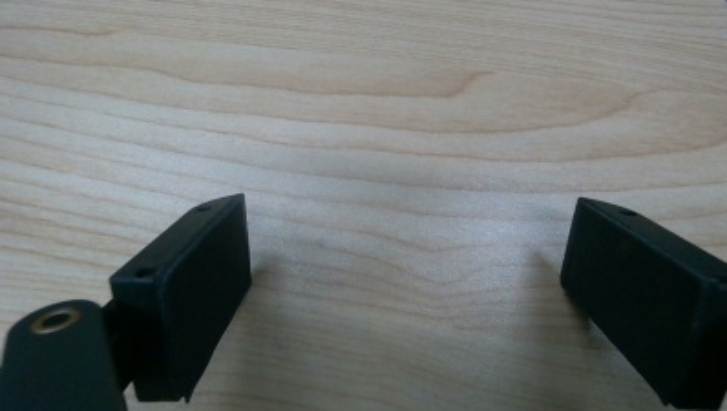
What's the distance from my viewpoint to pixel x=347, y=216? Answer: 13.7 centimeters
depth from camera for pixel x=156, y=176 Answer: 14.3 centimeters
Which is further into the scene, pixel x=433, y=30 or pixel x=137, y=271? Answer: pixel x=433, y=30
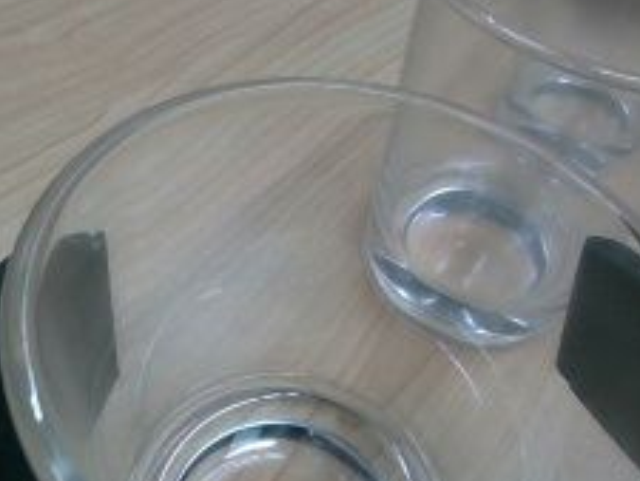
What's the distance from my viewpoint to pixel x=291, y=362? Answer: 14.4 centimeters
depth from camera for pixel x=442, y=21 Answer: 13.3 centimeters
Which is further into the scene, pixel x=220, y=44 or pixel x=590, y=132? Answer: pixel x=220, y=44
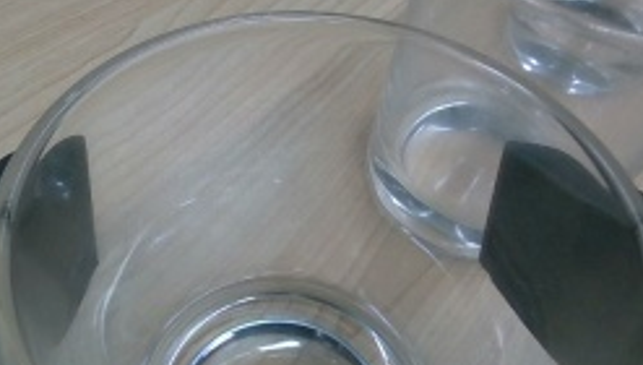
What's the distance from my viewpoint to pixel x=29, y=102? Answer: 17.5 centimeters
depth from camera for pixel x=134, y=327 Answer: 12.1 centimeters
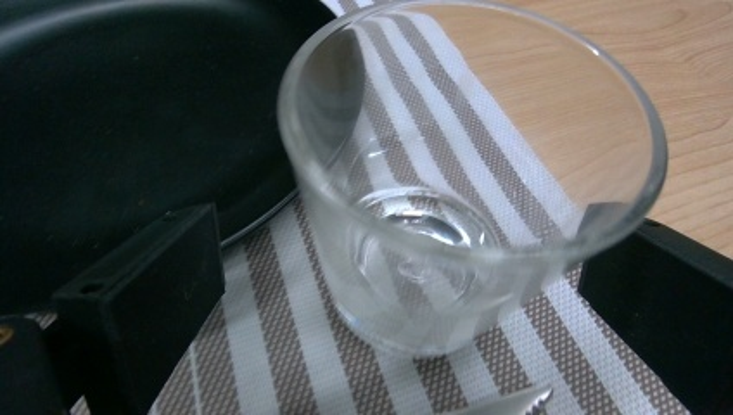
What's the distance from my viewpoint to pixel x=18, y=114? Answer: 17.1 centimeters
depth from camera for pixel x=694, y=218 Answer: 16.2 centimeters
